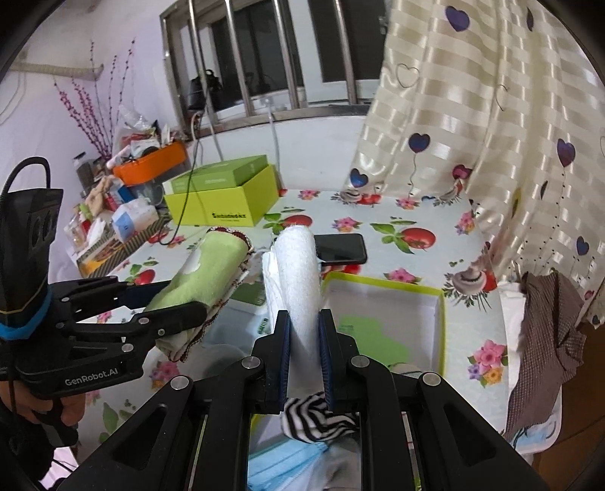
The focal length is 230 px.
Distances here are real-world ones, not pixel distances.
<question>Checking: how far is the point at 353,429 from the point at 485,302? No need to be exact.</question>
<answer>23 centimeters</answer>
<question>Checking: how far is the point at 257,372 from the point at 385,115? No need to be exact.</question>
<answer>48 centimeters</answer>
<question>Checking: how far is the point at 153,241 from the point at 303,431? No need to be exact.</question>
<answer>58 centimeters</answer>
